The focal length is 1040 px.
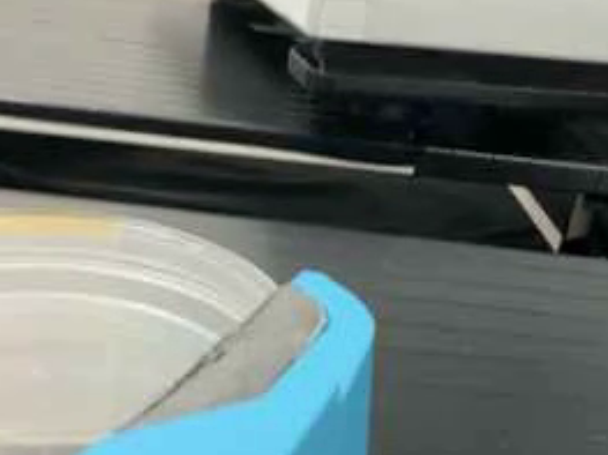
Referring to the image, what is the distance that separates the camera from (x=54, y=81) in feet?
1.44

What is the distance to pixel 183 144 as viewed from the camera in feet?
1.38

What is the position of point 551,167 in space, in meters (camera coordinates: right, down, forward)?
(0.102, -0.025, 0.427)

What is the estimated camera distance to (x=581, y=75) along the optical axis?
42.5 centimetres

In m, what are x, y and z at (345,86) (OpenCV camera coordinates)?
(0.016, -0.054, 0.399)

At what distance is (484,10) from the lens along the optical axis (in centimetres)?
40.1

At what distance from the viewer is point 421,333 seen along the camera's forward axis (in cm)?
24.7

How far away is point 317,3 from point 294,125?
0.191 feet

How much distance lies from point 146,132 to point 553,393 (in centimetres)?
23.3

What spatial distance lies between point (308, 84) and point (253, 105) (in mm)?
52

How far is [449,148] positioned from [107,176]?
0.464 feet

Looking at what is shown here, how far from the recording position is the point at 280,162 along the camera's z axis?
431 millimetres

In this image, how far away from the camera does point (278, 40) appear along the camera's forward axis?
0.58 m

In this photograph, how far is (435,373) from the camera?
230mm

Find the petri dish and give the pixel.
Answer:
[17, 338]
